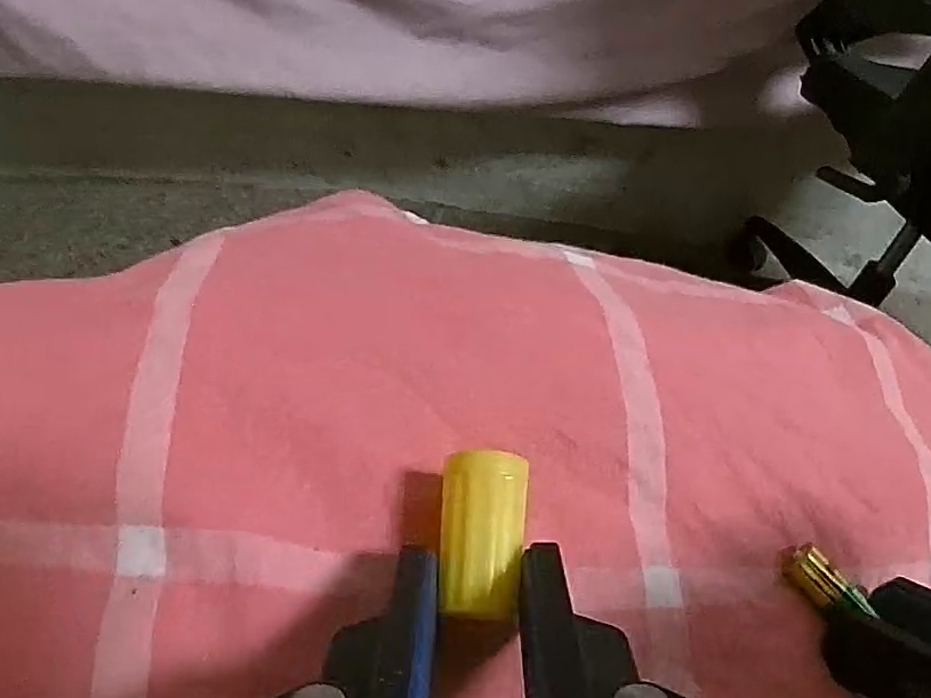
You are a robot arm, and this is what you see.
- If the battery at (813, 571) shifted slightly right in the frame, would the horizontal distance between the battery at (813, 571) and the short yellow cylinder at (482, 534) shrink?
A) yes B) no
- B)
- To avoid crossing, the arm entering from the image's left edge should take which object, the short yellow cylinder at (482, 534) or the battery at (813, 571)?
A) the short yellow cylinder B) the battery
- A)
